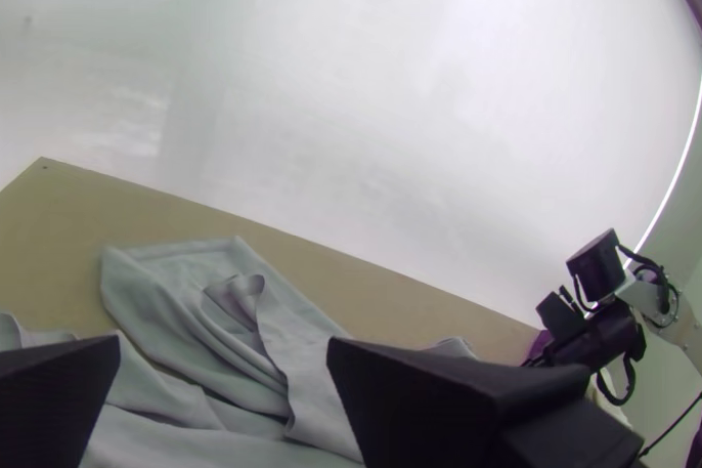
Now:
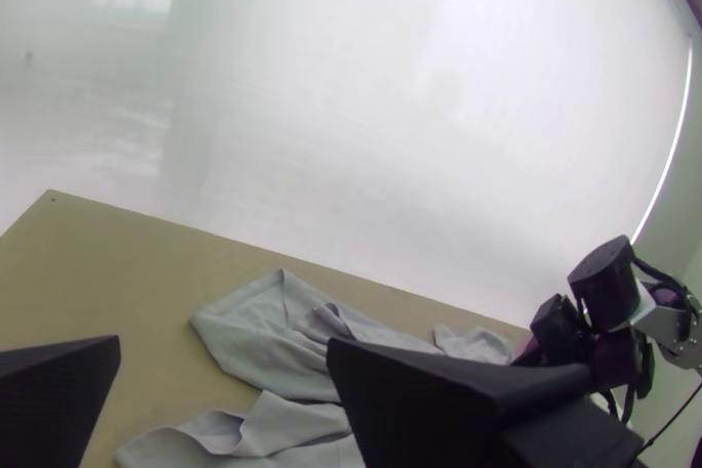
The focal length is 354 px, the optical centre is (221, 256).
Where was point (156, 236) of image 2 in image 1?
[151, 210]
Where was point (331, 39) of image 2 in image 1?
[347, 17]
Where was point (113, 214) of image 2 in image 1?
[107, 185]
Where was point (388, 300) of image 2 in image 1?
[392, 292]
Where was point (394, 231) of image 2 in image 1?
[400, 221]
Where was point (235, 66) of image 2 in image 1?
[245, 37]
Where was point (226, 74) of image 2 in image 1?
[235, 45]
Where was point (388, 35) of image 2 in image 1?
[406, 17]
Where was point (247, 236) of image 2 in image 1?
[247, 216]
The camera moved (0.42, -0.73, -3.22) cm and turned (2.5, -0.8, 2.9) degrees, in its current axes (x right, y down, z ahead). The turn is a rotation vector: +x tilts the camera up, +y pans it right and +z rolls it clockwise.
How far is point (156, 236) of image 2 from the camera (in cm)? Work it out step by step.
Same point in image 1: (151, 210)
Lens distortion: small
With the camera's turn undone = (151, 210) rotated by (-2.5, 0.8, -2.9) degrees = (155, 229)
Disparity in y = 229 − 236 = -7 px, too small to triangulate
Depth ≈ 49.0 cm
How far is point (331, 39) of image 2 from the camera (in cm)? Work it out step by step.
Same point in image 1: (347, 17)
Lens distortion: too large to triangulate
Depth ≈ 45.6 cm
